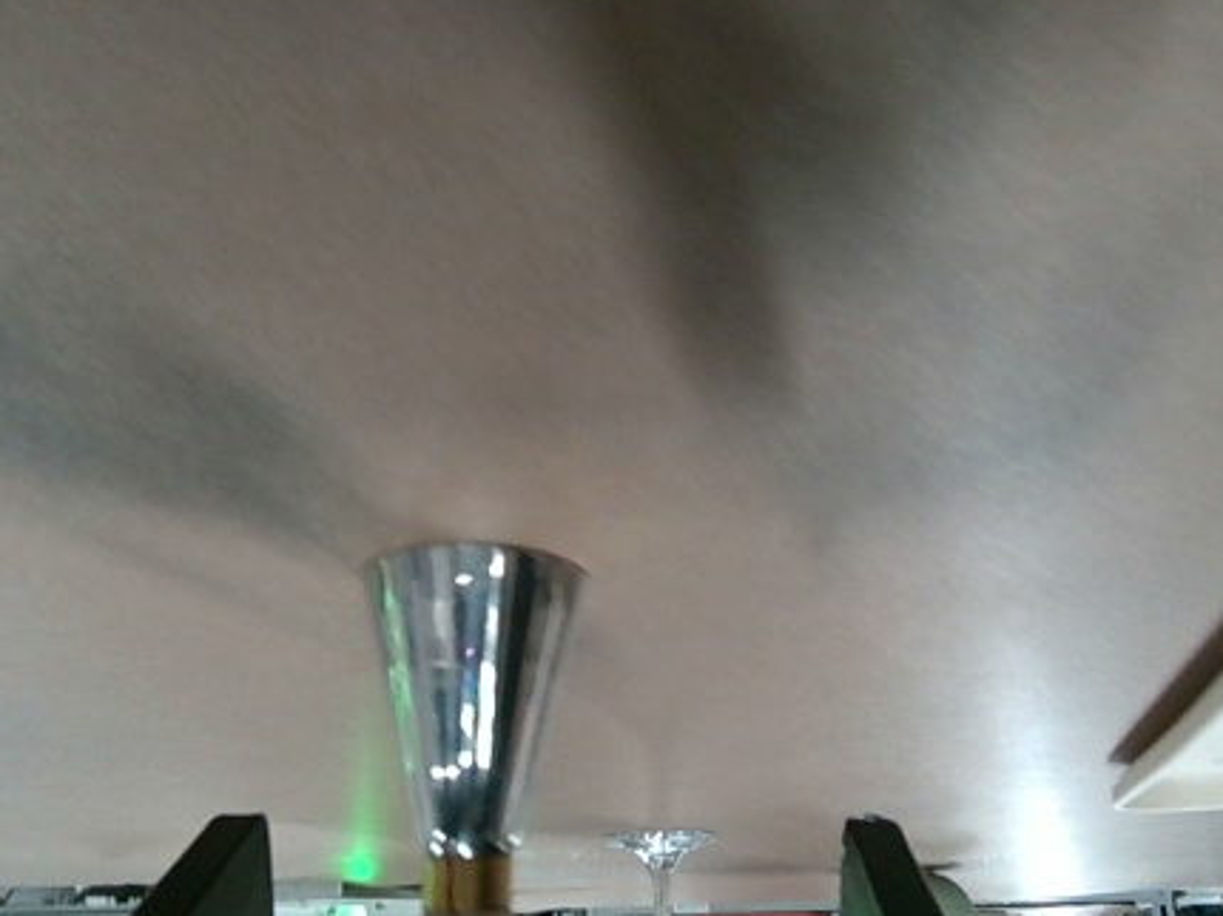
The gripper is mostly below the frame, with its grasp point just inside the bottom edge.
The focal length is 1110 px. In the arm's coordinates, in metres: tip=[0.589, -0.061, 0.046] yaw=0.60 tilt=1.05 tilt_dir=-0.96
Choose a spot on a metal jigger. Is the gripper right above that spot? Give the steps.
Metal jigger: pixel (473, 610)
Spot straight below the gripper: (551, 593)
Gap right in the picture ≈ -0.012 m
Gap up in the picture ≈ 0.001 m
Picture right, in the arm's axes = (cos(yaw), sin(yaw)) = (cos(0.60), sin(0.60)) = (0.825, 0.565)
Picture up, in the arm's axes = (-sin(yaw), cos(yaw)) = (-0.565, 0.825)
Move = gap right × picture right + gap up × picture up = -0.012 × (0.825, 0.565) + 0.001 × (-0.565, 0.825) = (-0.010, -0.006) m
New position = tip + move = (0.589, -0.061) + (-0.010, -0.006) = (0.579, -0.067) m
Length of the move = √((-0.010)² + (-0.006)²) = 0.012 m
Lined up (within 0.02 m)? 0.012 < 0.02, so yes
